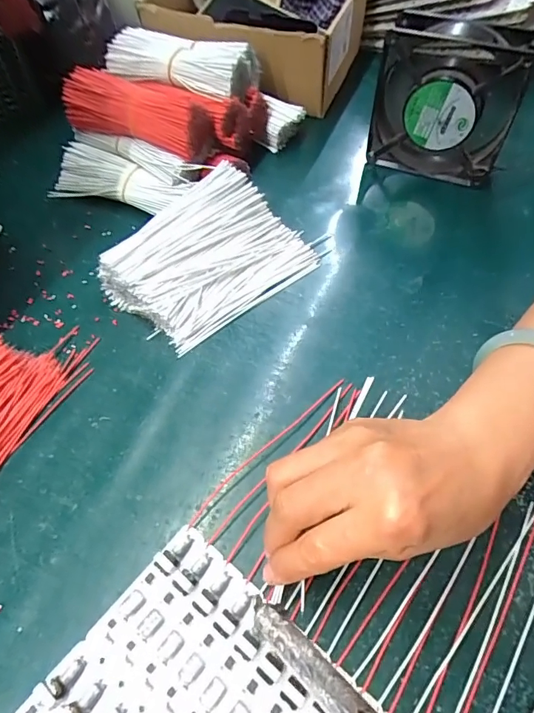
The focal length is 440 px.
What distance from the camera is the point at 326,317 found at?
1.137 ft

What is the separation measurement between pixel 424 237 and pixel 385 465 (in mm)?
290

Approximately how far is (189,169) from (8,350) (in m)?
0.20

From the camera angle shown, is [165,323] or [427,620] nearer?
[427,620]

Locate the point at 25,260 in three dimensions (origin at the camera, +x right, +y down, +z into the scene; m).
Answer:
(-0.204, -0.081, 0.375)

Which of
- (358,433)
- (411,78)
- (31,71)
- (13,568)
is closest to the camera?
(358,433)

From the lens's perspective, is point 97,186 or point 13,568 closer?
point 13,568

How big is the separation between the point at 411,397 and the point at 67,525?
23.4 centimetres

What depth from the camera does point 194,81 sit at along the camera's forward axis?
38.5cm

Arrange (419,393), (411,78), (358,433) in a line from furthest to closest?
(411,78) > (419,393) > (358,433)

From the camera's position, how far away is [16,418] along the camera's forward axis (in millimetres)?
294

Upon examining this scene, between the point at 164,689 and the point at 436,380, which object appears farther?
the point at 436,380

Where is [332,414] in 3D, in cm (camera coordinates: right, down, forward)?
(4.5, 3.9, 30.0)

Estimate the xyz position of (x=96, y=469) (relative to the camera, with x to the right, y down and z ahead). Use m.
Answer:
(-0.108, 0.072, 0.282)

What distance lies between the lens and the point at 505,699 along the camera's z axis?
0.22 m

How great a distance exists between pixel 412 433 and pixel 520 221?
29.5 centimetres

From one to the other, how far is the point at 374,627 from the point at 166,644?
108mm

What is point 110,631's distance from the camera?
0.23 meters

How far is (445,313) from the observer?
0.35 m

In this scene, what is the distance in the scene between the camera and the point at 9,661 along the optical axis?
0.23 meters

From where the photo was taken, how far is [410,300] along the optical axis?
1.174 feet

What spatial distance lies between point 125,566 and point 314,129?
0.45 m

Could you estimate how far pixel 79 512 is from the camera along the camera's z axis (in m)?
0.27
